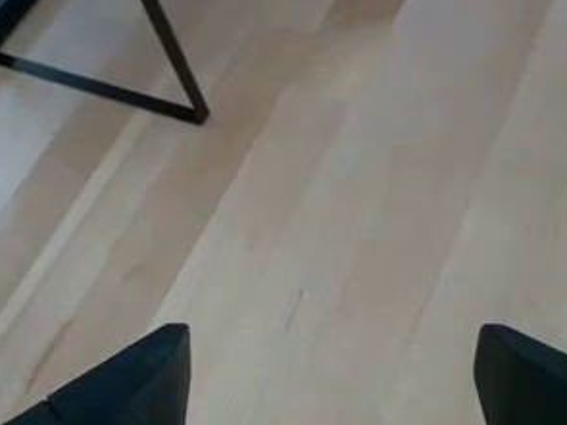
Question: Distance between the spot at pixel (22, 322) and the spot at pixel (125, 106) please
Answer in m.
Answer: It's about 0.165 meters.

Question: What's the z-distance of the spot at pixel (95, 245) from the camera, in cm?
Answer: It's 39.1 centimeters away.

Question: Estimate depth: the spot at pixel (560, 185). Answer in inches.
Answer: Somewhere near 14.0 inches.

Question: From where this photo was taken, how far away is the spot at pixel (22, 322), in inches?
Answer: Maybe 14.7 inches.

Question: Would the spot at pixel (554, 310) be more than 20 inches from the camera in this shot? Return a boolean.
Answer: false

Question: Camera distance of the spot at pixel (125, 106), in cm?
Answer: 44.3 centimeters, roughly.

